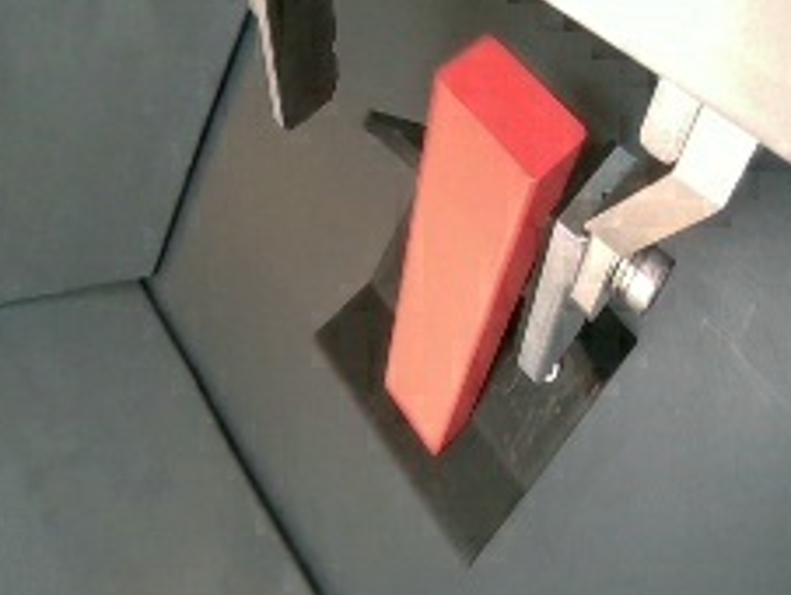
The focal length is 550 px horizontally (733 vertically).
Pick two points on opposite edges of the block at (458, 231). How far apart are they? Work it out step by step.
Real size ≈ 14.7 cm
Opposite edges: (392, 395), (525, 71)
Apparent size = √((525 - 392)² + (395 - 71)²) = 350 px
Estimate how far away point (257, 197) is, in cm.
36.3
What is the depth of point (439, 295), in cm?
20.8
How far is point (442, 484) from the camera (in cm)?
26.9
